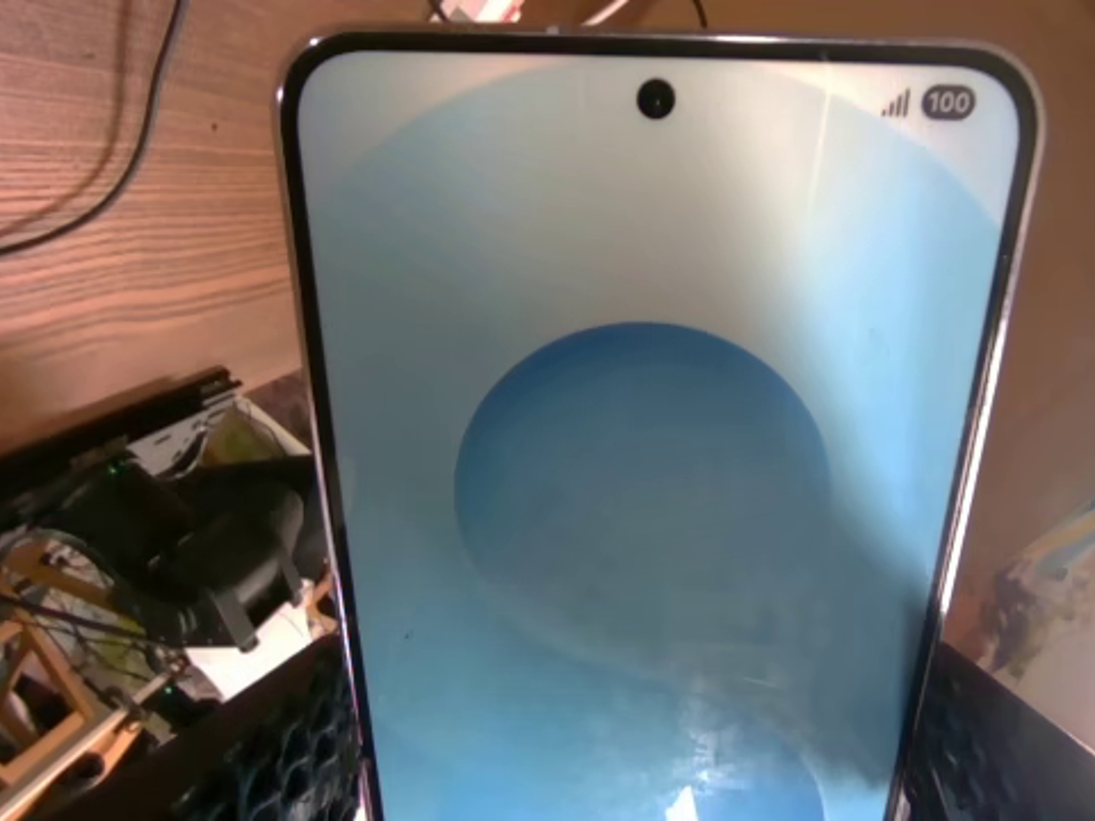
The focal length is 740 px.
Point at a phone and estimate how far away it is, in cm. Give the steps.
Pixel: (658, 240)
Endpoints: (315, 426), (982, 426)
Size in the image = 982 - 315 = 667 px
Actual size ≈ 7.2 cm
Depth = focal length · actual size / size in the image = 740 · 7.2 / 667 = 8.0 cm
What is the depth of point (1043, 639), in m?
2.581
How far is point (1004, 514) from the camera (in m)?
0.937
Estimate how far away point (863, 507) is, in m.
0.082
